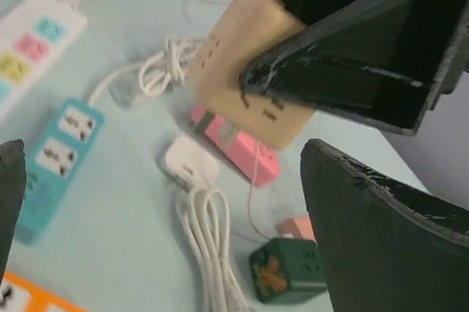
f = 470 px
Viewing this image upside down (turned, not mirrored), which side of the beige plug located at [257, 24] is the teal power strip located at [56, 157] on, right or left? right
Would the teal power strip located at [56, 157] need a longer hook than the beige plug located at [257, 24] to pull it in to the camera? yes
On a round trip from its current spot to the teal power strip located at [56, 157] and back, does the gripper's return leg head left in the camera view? no
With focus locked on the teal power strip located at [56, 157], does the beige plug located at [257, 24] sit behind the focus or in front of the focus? in front of the focus
